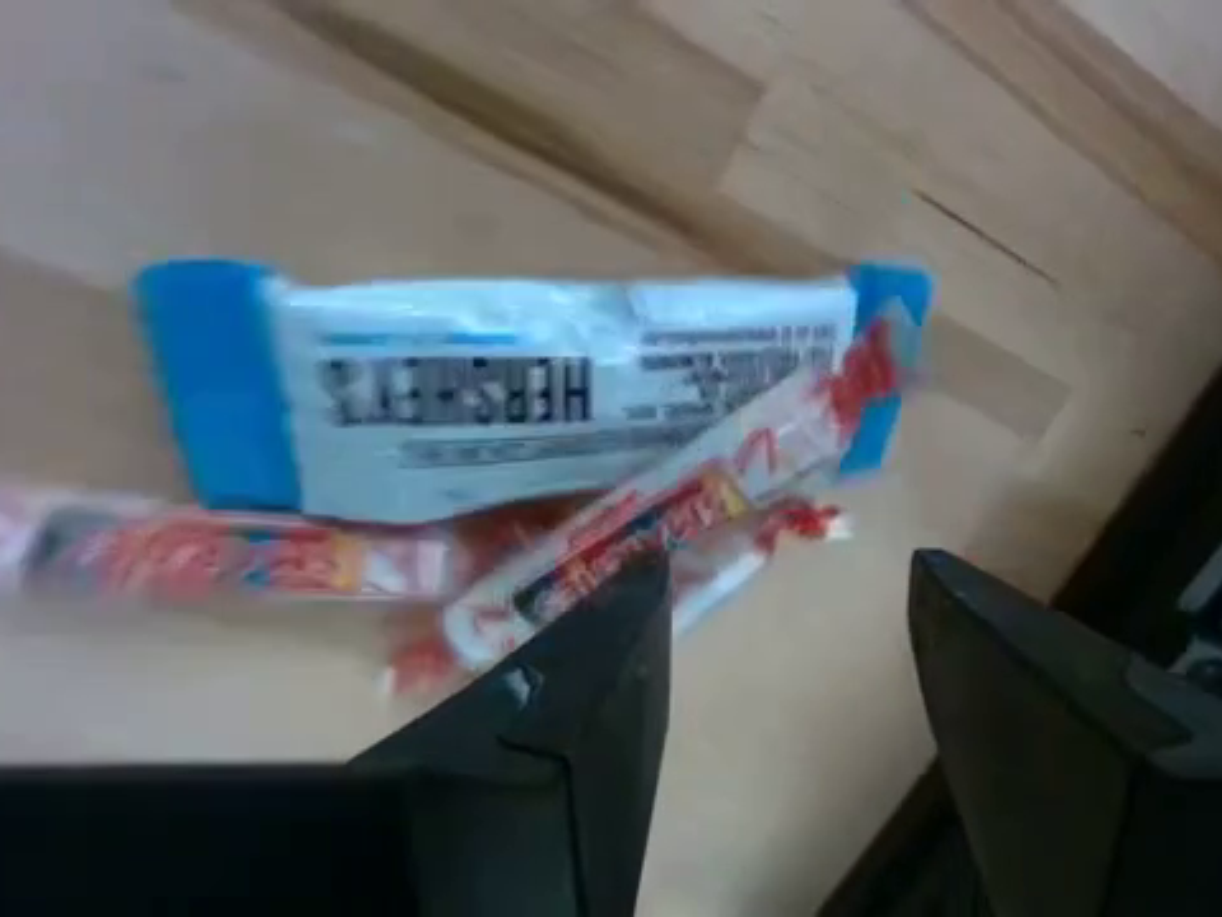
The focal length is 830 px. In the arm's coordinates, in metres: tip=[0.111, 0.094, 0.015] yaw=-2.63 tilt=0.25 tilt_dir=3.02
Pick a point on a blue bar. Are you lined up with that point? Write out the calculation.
Blue bar: pixel (538, 383)
Where the gripper would land: (783, 522)
Offset right in the image ≈ -0.032 m
Offset up in the image ≈ 0.026 m
Image right, in the arm's axes = (cos(yaw), sin(yaw)) = (cos(-2.63), sin(-2.63)) = (-0.872, -0.490)
Image up, in the arm's axes = (-sin(yaw), cos(yaw)) = (0.490, -0.872)
Move = offset right · image right + offset up · image up = -0.032 · (-0.872, -0.490) + 0.026 · (0.490, -0.872) = (0.041, -0.007) m
New position = tip + move = (0.111, 0.094) + (0.041, -0.007) = (0.152, 0.087) m
Distance to move = √(0.041² + (-0.007)²) = 0.042 m
Lined up (within 0.02 m)? 0.042 ≥ 0.02, so no
